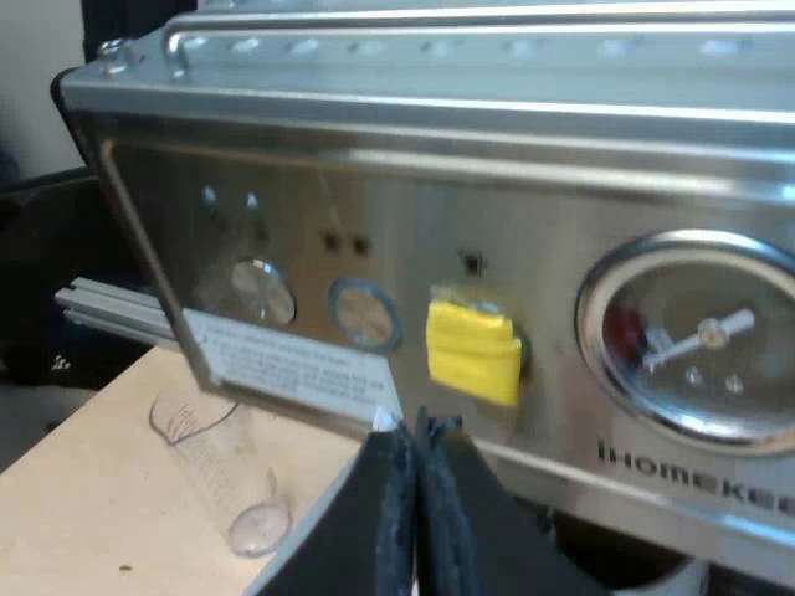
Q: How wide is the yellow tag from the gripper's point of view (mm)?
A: 21 millimetres
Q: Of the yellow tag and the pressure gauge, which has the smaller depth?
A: the pressure gauge
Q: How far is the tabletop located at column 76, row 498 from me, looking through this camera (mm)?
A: 544 millimetres
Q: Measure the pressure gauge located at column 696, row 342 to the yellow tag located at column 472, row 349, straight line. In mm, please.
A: 44 millimetres
